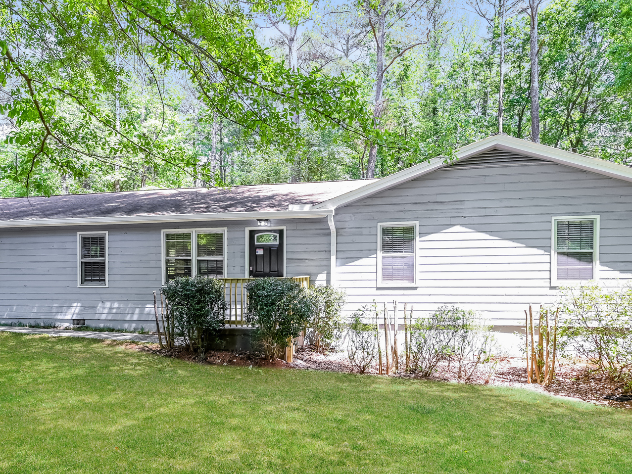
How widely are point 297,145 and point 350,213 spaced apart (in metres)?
3.67

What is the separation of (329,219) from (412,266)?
200cm

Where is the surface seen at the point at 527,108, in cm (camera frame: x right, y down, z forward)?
(1039, -642, 2136)

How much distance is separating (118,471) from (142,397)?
6.63 feet

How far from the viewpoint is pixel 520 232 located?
871cm

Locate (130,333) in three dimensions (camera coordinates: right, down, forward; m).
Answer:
(-4.41, 2.27, 9.94)

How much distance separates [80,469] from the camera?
3.48 meters

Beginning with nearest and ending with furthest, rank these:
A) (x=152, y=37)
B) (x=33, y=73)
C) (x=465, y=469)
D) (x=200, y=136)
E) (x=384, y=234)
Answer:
(x=465, y=469), (x=152, y=37), (x=33, y=73), (x=384, y=234), (x=200, y=136)

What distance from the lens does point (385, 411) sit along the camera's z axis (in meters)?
5.01

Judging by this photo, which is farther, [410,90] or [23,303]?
[410,90]

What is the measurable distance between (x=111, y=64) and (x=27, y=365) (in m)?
5.13

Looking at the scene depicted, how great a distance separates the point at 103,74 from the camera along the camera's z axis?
6062mm

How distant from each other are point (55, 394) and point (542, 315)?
666 centimetres

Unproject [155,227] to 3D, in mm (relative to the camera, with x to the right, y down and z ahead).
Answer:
(-3868, -236, 10008)

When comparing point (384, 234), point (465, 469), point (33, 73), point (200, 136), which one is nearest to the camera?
point (465, 469)

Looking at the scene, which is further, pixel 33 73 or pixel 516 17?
pixel 516 17

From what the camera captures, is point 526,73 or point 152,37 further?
point 526,73

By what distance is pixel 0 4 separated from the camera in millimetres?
4698

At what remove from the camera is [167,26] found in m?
4.21

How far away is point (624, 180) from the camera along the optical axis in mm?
8270

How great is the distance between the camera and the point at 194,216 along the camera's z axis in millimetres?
9425

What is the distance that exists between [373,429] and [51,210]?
10844 mm

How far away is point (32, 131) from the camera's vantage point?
4359 millimetres
